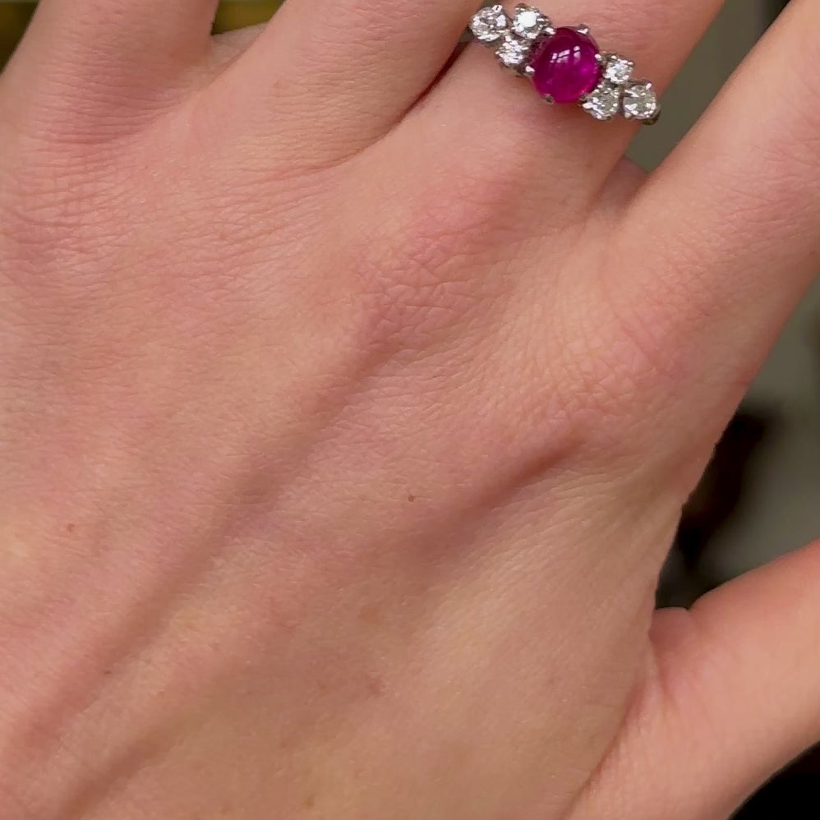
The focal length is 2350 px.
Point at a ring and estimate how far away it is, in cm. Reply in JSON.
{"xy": [565, 63], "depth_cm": 21.3}
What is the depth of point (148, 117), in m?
0.22
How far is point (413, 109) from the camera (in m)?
0.22
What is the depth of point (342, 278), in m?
0.22
